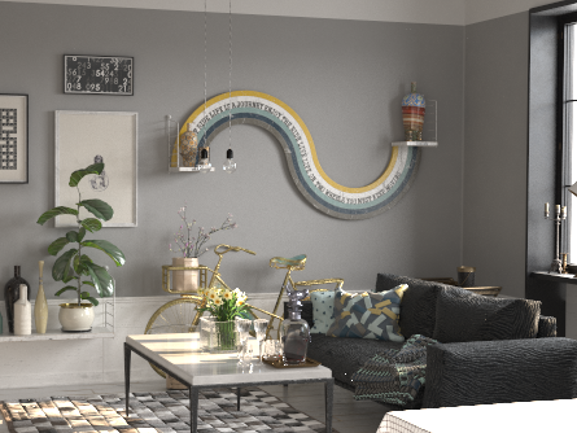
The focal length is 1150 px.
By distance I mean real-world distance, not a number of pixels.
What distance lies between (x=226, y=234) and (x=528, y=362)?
2891mm

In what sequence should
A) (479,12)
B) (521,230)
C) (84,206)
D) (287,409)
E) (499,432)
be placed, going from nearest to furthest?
(499,432) → (287,409) → (84,206) → (521,230) → (479,12)

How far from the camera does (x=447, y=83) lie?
8888 mm

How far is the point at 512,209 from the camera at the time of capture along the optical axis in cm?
829

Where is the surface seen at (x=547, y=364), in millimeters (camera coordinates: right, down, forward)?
(1360, 780, 6082)

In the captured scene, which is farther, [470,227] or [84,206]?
[470,227]

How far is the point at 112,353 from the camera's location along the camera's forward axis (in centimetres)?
803

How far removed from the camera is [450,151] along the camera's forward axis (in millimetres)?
8914

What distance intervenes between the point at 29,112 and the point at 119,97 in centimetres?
64

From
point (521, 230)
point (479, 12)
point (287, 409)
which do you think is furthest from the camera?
point (479, 12)

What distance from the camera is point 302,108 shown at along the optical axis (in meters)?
8.47

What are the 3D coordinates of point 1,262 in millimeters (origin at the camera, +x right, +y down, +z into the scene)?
(-1947, 313, 7732)

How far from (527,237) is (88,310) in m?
3.07

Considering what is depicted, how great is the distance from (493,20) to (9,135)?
3.61 meters

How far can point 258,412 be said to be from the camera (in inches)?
273

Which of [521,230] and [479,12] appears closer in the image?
[521,230]

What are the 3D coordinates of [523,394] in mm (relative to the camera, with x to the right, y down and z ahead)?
(1221, 928, 6027)

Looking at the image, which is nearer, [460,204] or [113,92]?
[113,92]

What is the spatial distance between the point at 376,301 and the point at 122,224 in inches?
74.3

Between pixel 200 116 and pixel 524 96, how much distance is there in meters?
2.29

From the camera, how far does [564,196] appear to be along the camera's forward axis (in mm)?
8062

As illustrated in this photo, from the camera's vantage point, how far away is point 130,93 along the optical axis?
7.98 meters

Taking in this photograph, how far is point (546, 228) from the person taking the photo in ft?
26.6
